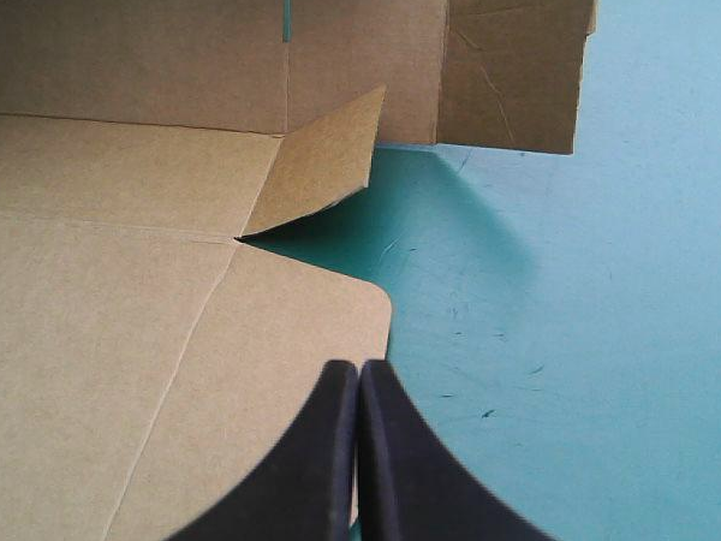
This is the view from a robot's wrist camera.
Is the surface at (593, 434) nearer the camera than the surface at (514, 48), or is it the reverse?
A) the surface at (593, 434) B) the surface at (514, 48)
A
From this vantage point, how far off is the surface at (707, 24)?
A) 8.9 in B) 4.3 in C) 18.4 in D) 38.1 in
C
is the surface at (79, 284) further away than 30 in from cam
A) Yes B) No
B
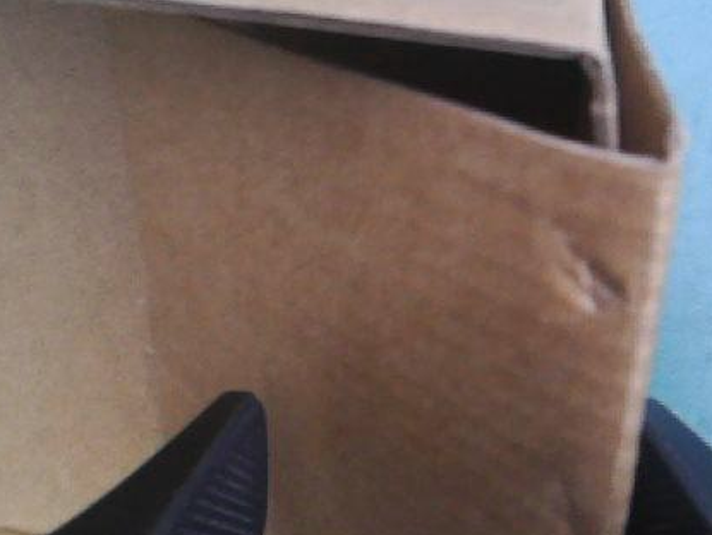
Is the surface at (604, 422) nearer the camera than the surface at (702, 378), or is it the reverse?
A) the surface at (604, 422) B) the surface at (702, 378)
A
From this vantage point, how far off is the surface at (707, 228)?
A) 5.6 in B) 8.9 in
B
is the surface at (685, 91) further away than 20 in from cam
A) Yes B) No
B
